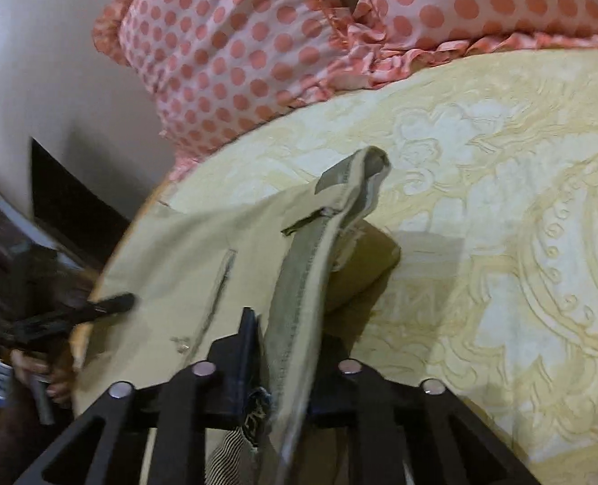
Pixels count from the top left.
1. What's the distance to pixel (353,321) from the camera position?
11 cm.
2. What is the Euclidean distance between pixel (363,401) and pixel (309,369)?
2 cm.
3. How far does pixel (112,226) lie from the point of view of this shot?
90 cm.
